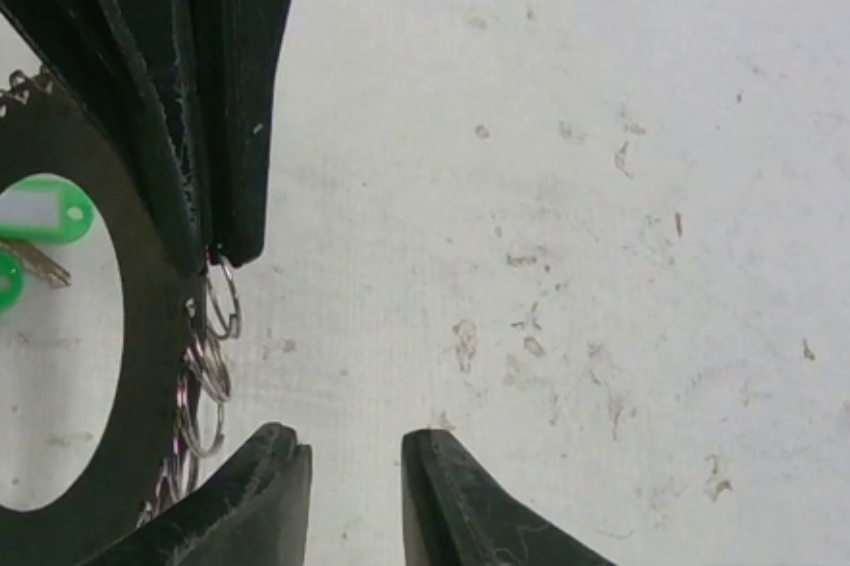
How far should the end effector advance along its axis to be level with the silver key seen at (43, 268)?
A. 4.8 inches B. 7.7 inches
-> A
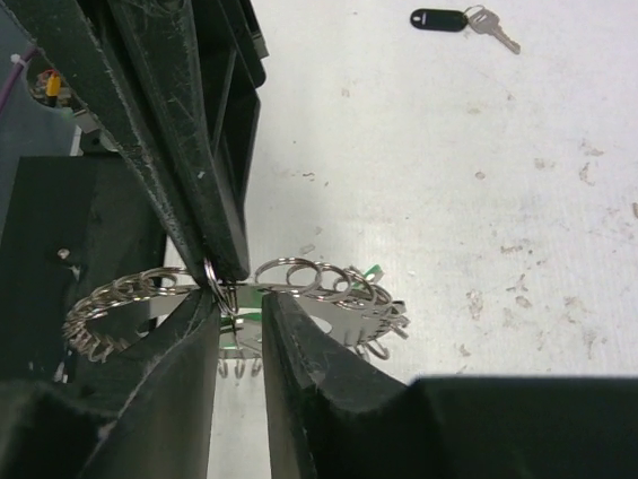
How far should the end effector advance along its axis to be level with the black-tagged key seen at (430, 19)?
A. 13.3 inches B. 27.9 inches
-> A
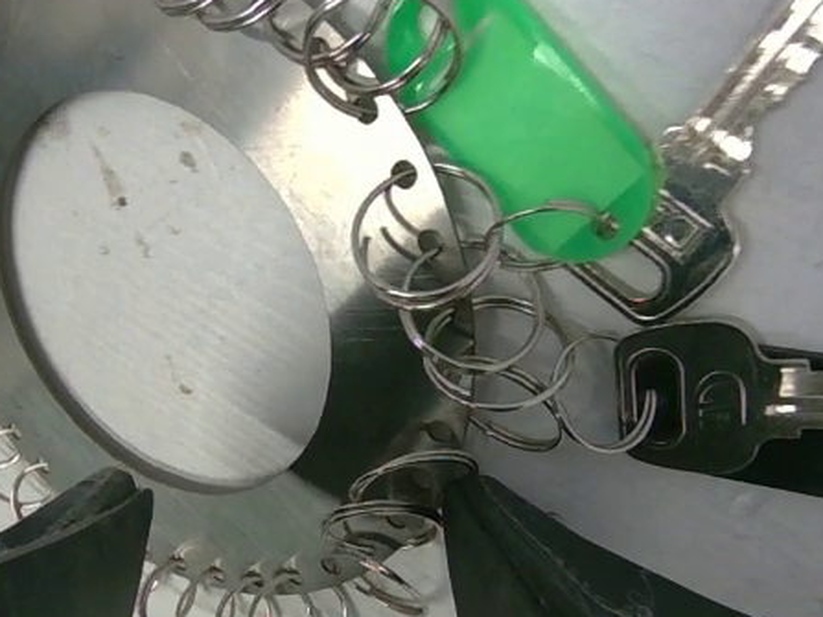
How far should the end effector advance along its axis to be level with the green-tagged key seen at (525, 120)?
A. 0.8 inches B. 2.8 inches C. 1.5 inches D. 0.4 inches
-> A
